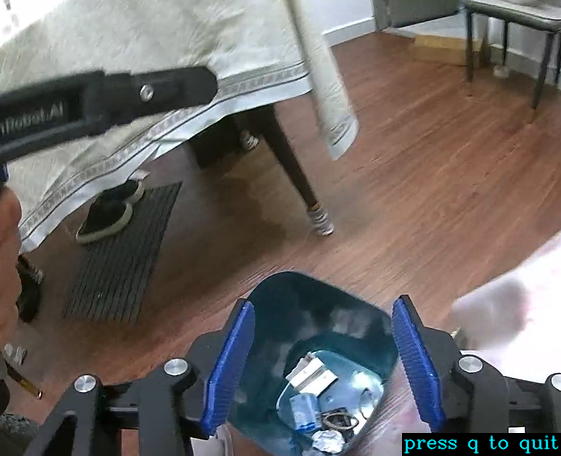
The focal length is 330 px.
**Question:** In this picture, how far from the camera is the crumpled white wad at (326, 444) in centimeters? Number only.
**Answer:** 47.5

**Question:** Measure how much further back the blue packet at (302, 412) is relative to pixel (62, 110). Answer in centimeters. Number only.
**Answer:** 47.8

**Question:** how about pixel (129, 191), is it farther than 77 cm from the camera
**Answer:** Yes.

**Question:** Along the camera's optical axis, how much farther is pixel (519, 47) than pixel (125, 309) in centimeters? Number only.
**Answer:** 21.0

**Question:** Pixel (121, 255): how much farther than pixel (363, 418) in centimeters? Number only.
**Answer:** 50.7

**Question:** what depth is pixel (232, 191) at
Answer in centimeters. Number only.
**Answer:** 106.6

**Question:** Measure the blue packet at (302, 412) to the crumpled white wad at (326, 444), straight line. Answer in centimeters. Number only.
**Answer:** 8.6

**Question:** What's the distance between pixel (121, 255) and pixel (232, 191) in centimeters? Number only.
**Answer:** 44.6

